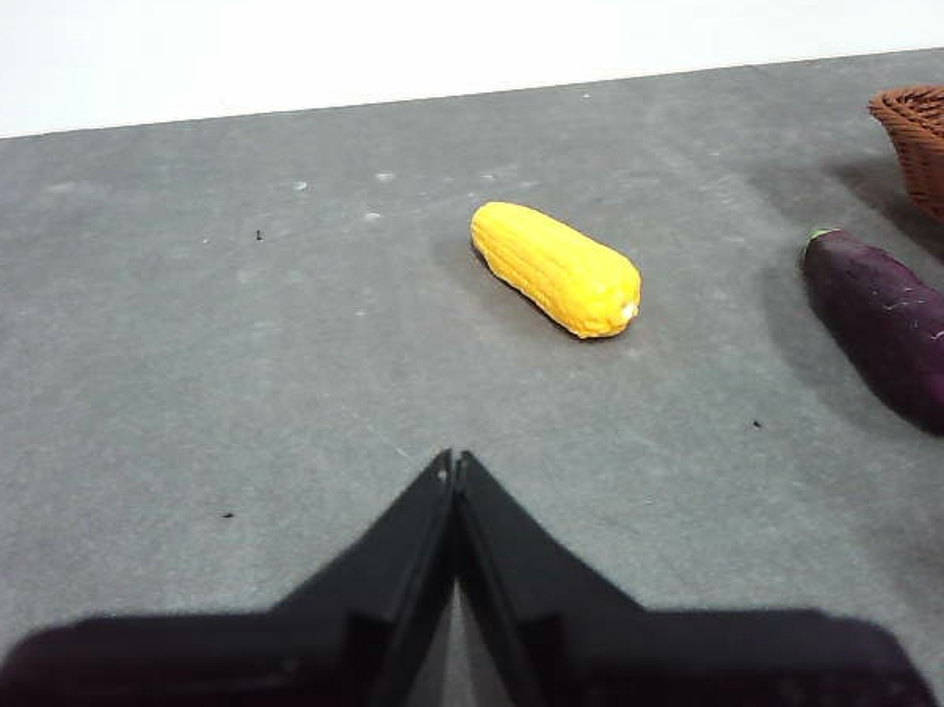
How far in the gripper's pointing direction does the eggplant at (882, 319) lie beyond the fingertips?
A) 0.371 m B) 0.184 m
B

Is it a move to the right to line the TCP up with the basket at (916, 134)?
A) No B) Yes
B

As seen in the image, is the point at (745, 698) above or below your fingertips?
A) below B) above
A

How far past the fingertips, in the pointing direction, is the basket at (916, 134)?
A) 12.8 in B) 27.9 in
A

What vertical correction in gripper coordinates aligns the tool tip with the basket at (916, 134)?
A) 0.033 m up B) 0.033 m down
A

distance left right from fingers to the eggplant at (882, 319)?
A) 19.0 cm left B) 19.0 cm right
B

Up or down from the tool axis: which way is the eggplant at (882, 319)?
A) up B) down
B

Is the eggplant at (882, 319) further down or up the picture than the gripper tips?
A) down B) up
B

